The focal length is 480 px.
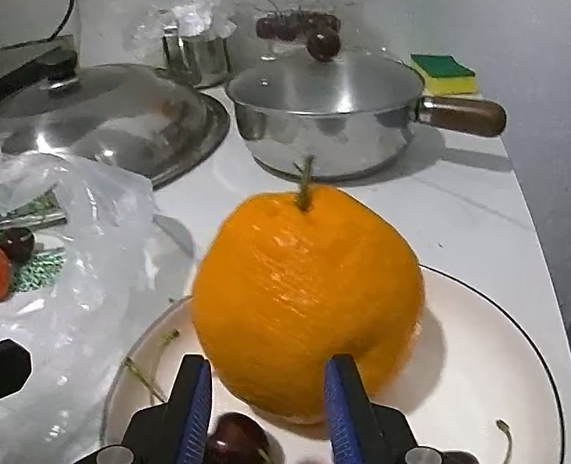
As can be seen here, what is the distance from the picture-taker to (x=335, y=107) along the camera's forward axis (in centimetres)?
40.9

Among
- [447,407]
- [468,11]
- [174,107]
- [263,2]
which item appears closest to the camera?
[447,407]

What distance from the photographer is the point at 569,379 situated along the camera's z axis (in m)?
0.206

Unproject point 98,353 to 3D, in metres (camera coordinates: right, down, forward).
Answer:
(-0.086, 0.056, 0.206)

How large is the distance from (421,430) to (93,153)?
0.340 m

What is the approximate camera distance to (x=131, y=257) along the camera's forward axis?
0.240 meters

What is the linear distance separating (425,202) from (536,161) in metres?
0.412

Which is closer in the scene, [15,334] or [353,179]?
[15,334]

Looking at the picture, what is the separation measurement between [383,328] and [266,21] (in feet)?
1.430

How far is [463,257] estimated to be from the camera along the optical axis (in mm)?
295

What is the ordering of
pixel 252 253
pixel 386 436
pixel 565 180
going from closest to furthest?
pixel 386 436, pixel 252 253, pixel 565 180

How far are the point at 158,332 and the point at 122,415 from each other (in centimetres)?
4.5

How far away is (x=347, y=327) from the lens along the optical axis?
0.153 m

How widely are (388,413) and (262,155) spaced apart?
307mm

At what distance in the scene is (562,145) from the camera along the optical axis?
2.035ft

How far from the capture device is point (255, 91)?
1.319 ft

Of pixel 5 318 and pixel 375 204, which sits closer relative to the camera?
pixel 5 318

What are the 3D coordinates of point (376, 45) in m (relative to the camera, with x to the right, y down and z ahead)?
(0.125, -0.252, 0.612)

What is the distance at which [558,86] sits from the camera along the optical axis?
575mm

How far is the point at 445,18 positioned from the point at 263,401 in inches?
22.51

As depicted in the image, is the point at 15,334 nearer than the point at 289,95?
Yes

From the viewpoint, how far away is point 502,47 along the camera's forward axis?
1.863ft

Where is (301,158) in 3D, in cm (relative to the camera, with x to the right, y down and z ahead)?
(1.2, -5.5, 35.9)
